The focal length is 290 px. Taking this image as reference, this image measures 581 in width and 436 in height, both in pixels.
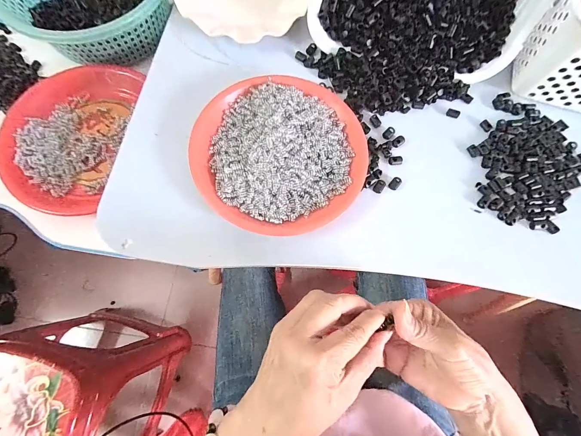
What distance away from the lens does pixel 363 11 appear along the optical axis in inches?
13.68

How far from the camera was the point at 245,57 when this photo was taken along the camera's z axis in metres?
0.383

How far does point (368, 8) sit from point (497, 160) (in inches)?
9.61

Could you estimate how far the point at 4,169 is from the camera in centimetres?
36.9

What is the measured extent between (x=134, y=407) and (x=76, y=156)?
83.2cm

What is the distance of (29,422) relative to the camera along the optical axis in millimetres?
480

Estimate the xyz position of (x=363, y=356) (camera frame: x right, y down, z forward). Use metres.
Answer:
(0.056, 0.107, 0.220)

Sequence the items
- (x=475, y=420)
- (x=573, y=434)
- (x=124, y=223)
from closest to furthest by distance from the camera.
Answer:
1. (x=475, y=420)
2. (x=124, y=223)
3. (x=573, y=434)

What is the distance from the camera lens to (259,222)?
300 millimetres

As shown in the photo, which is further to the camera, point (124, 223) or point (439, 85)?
point (439, 85)

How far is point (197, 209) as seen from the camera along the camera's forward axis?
334 mm

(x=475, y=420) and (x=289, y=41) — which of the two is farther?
(x=289, y=41)

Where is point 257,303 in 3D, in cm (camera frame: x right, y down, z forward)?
(-5.5, 14.4, 47.7)

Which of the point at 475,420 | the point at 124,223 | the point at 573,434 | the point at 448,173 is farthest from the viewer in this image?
the point at 573,434

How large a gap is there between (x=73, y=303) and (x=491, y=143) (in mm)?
1164

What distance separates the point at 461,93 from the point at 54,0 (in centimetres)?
61.3

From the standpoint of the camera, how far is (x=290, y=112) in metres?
0.326

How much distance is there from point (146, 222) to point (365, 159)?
25.8cm

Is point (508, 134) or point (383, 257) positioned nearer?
point (383, 257)

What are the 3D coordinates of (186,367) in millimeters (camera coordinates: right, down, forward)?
(-338, 486, 929)

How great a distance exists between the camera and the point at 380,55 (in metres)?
0.358

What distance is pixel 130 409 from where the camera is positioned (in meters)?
0.859

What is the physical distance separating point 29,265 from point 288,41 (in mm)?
1076
